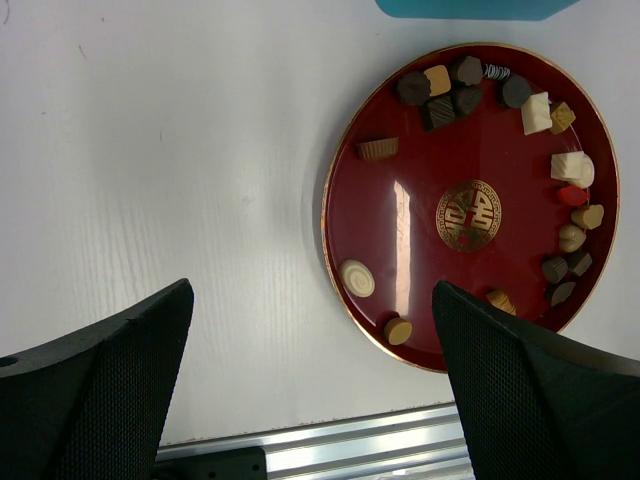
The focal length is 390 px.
Query: The point at (517, 155) is how far from the camera (mm)? Tell me briefly.
Result: 375 mm.
Query: From where this photo was taken, how far away is the point at (383, 223) (mm)? Tell me briefly.
Result: The depth is 358 mm.
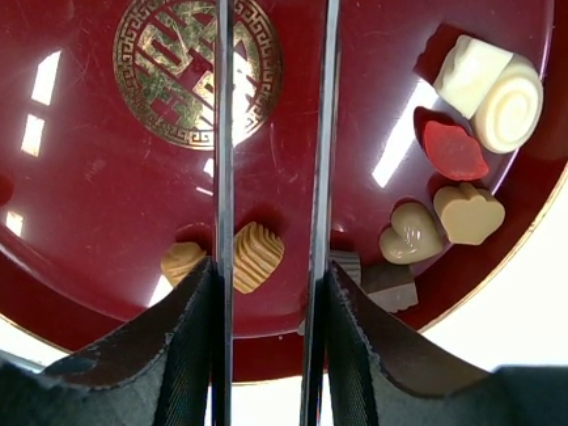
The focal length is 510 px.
Query: The point at (254, 248) is how far from the camera (mm)? Tell me briefly.
Result: 217 mm.
Query: From where this photo was taken, how far away is the point at (187, 325) (mm)? Tell me briefly.
Result: The depth is 97 mm.
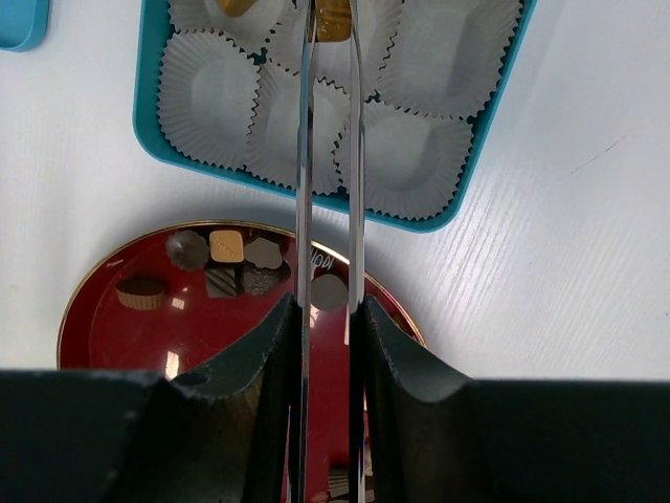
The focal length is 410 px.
Query: The point at (269, 199) is how far from the camera (mm)? Tell me briefly.
Result: 284 mm.
Query: From where this photo was taken, how far away is the point at (536, 192) (mm)? Tell me briefly.
Result: The depth is 264 mm.
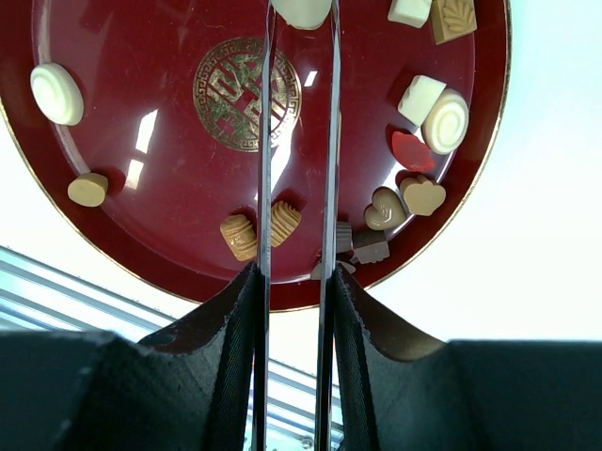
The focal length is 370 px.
Query: The point at (546, 100) is how far from the camera (mm)? Tell me briefly.
Result: 225 mm.
Query: From where this photo was taken, how far away is the point at (225, 349) (mm)? Tell me briefly.
Result: The depth is 65 mm.
